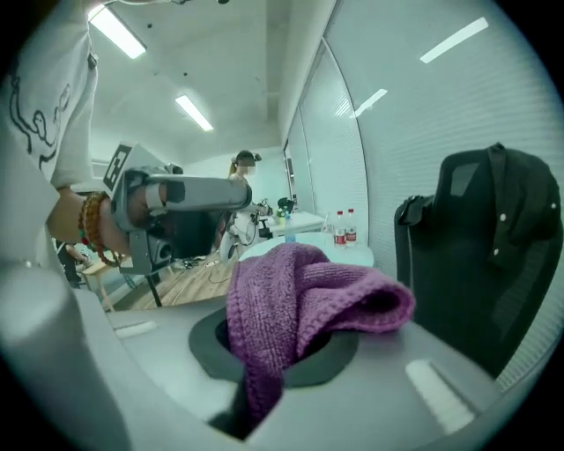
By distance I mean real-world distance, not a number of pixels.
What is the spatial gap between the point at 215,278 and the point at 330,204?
6.296 ft

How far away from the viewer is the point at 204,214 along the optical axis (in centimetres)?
12.7

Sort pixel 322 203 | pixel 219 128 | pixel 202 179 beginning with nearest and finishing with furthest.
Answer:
pixel 202 179 < pixel 322 203 < pixel 219 128

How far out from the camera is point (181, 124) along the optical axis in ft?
7.657

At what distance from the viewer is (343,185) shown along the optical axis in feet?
3.453

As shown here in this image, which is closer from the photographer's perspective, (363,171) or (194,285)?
(363,171)

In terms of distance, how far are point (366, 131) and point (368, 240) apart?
28.39 inches

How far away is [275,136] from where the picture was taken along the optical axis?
335.6cm

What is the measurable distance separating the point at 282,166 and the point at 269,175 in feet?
1.478

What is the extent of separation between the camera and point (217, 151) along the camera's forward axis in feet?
10.683

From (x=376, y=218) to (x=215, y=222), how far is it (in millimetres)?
914

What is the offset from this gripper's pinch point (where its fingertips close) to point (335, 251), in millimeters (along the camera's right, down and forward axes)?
(328, 124, 630)

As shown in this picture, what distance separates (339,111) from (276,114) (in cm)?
318.3

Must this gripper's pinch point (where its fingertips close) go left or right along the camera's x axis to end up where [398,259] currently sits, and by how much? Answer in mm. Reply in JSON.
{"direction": "right", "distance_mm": 364}

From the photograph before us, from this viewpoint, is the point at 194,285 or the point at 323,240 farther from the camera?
the point at 194,285

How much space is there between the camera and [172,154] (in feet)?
9.041

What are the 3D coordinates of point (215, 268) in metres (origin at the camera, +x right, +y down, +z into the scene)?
(-1.149, 0.828, 2.134)

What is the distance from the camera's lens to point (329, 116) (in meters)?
0.975

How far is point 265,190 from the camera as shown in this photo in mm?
3592

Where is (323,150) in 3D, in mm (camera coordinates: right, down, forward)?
(454, -748, 1259)

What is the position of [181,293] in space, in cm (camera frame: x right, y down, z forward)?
(-135.5, 99.7, 144.2)

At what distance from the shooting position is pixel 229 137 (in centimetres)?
321.2

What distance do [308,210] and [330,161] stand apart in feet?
3.474

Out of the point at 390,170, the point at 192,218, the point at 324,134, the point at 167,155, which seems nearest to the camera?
the point at 192,218

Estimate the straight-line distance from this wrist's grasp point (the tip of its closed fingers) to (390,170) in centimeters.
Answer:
81.0

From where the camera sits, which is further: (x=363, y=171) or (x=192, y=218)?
(x=363, y=171)

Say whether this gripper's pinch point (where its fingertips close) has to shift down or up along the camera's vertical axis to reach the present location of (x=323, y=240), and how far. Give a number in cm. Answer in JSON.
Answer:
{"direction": "down", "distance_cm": 8.8}
